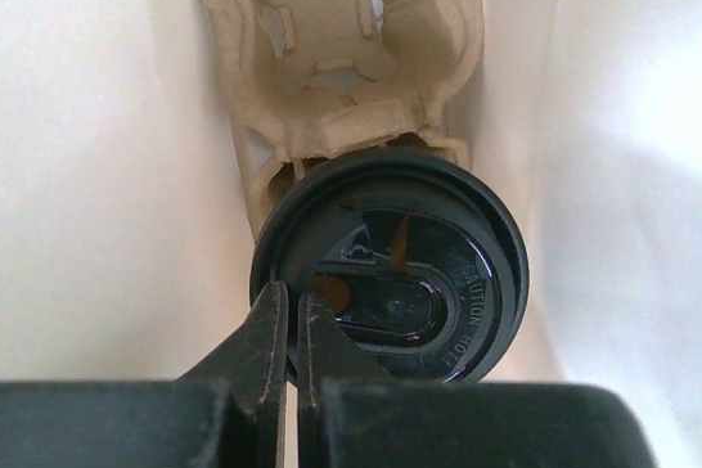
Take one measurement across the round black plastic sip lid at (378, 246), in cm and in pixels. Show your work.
True size ≈ 7.9 cm
Endpoints: (285, 197), (519, 320)
Apparent size = sqrt((519 - 285)^2 + (320 - 197)^2) = 264 px
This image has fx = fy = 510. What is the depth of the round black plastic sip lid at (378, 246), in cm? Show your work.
Distance from the camera = focal length * true size / apparent size = 510 * 7.9 / 264 = 15.3 cm
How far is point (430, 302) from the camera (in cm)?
14.6
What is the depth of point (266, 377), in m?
0.079
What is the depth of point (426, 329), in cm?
14.9
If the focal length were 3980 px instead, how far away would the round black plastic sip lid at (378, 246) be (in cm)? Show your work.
Distance from the camera = focal length * true size / apparent size = 3980 * 7.9 / 264 = 119.1 cm
